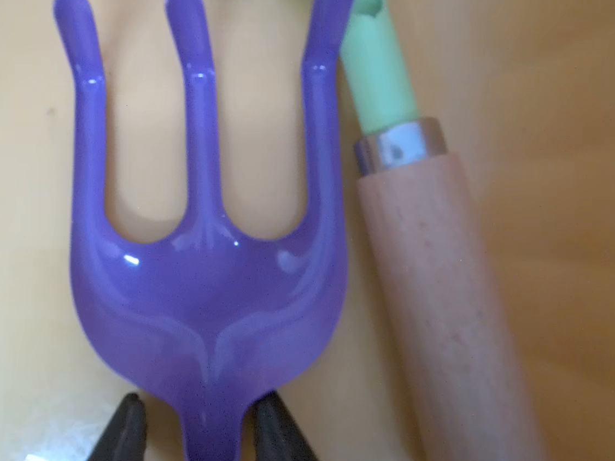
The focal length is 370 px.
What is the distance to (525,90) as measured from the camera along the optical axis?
0.102 meters

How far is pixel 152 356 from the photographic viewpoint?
0.085 metres

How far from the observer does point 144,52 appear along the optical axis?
94mm

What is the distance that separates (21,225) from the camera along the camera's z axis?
8.6 centimetres

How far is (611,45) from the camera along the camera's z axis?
0.288 feet

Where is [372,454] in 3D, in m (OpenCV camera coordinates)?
(0.015, 0.053, 0.106)

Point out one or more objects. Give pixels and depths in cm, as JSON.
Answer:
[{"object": "purple rake", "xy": [205, 291], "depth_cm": 9.1}, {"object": "mint rake", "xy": [438, 307], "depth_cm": 9.0}]

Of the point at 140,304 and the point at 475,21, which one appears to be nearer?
the point at 140,304

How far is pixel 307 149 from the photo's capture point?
0.100 meters

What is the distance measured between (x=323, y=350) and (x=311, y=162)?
47 mm

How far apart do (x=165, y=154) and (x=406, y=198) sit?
0.200 ft

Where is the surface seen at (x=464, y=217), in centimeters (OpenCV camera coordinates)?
(3.2, -0.3, 9.2)

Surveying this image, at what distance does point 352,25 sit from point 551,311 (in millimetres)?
75

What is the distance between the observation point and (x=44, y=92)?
0.287 feet

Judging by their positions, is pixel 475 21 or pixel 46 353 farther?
pixel 475 21

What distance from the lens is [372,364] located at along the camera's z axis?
106 millimetres

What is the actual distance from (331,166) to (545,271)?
0.051m
